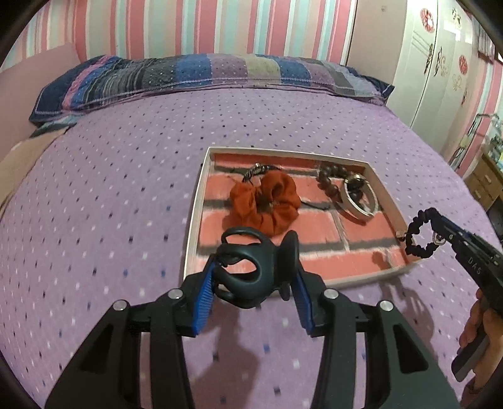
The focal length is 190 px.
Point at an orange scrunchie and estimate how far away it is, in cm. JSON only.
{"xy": [267, 201], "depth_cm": 25.7}
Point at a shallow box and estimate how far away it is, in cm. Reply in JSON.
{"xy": [195, 201], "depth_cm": 23.9}
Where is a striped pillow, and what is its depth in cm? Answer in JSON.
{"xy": [204, 75], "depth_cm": 70.0}
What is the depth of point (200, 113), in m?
0.525
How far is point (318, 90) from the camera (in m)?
0.842
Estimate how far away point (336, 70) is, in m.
0.920
